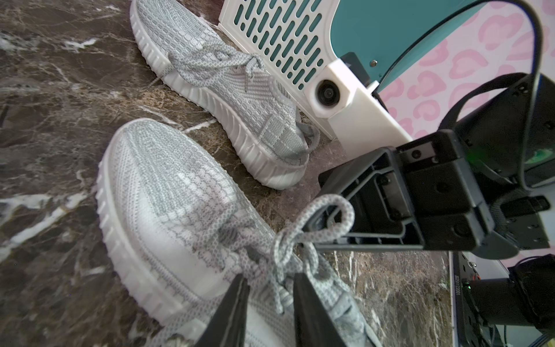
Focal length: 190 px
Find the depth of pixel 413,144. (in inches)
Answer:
5.0 in
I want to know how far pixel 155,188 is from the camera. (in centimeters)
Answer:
12.8 cm
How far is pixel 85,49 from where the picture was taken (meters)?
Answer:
0.176 m
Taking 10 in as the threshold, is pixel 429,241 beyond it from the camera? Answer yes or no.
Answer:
no
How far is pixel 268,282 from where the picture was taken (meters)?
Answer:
0.109 m
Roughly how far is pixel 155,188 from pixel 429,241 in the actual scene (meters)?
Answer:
0.175 m
